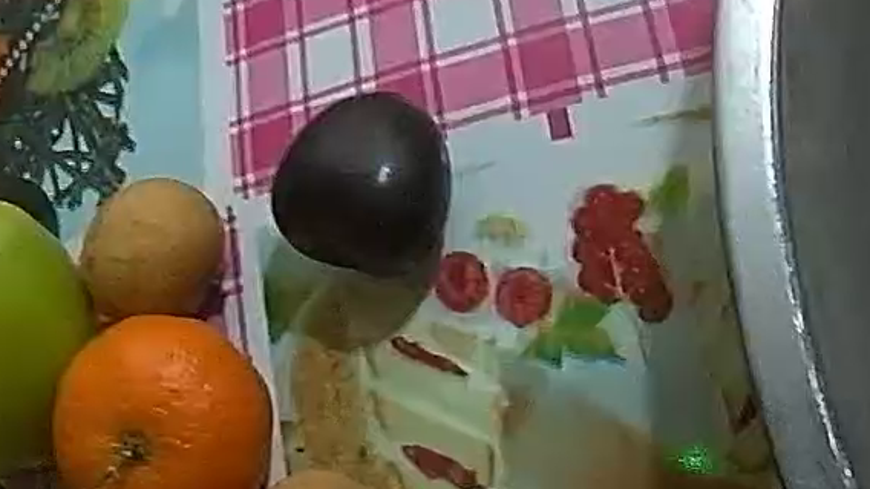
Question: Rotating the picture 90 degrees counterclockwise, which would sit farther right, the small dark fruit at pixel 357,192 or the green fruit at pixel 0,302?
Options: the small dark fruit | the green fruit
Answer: the green fruit

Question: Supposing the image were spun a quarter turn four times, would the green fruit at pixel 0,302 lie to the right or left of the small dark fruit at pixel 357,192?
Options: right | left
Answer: left

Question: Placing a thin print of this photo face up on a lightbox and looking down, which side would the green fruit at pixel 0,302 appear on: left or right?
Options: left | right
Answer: left

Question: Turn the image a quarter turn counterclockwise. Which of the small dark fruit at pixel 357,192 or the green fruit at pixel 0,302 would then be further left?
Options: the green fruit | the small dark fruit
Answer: the small dark fruit

